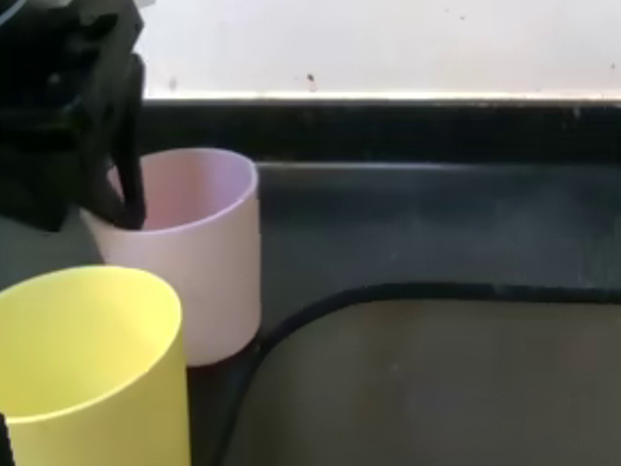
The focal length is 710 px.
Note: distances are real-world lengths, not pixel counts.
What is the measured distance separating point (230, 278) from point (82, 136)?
9.9 centimetres

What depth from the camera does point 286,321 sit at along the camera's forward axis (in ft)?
1.174

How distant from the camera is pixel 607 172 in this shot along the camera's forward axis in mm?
460

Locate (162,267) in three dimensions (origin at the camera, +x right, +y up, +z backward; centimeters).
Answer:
(-6.1, -1.4, -29.7)

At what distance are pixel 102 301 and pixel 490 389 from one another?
22.3 cm

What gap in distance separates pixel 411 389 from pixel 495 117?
193 mm

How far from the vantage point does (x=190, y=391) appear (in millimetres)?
320

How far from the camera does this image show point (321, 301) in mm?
369

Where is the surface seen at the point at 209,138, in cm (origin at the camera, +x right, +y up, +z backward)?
(-7.1, 6.8, -50.7)

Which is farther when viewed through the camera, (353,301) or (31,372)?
(353,301)

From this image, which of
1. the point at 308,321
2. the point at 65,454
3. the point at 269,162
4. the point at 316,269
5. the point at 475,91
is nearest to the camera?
the point at 65,454

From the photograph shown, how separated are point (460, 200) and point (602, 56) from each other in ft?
0.441

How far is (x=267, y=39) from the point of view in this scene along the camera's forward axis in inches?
18.75

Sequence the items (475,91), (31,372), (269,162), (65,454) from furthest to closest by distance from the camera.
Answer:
(269,162) > (475,91) > (31,372) > (65,454)

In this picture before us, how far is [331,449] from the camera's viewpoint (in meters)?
0.378

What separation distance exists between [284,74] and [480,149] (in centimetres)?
14.4

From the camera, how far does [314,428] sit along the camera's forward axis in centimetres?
37.1

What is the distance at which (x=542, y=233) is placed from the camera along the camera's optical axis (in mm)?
404

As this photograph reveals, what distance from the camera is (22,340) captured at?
25.4cm

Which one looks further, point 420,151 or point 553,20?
point 420,151

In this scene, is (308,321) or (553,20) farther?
(553,20)

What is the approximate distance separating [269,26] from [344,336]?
0.221 metres

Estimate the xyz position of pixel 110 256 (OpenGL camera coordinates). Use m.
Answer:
(-0.083, -0.010, -0.301)
